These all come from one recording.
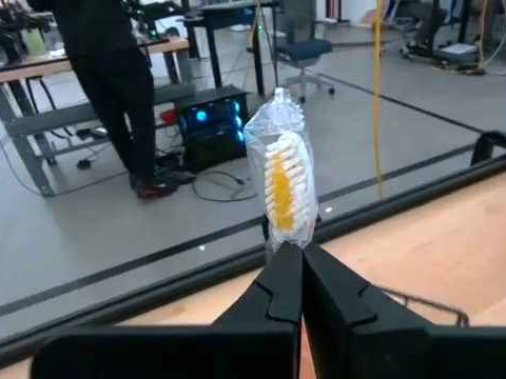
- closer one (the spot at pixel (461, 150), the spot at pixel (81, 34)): the spot at pixel (81, 34)
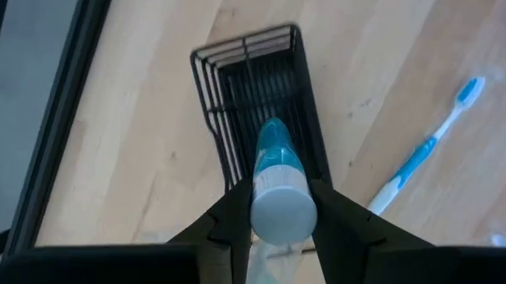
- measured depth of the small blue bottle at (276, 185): 0.08 metres
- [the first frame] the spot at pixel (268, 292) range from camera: 0.07 metres
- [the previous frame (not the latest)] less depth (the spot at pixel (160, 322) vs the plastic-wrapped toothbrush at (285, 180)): the plastic-wrapped toothbrush at (285, 180)
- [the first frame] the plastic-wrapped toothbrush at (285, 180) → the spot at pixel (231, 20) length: 3.11 metres
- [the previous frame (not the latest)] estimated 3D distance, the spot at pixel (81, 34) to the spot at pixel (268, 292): 2.04 metres
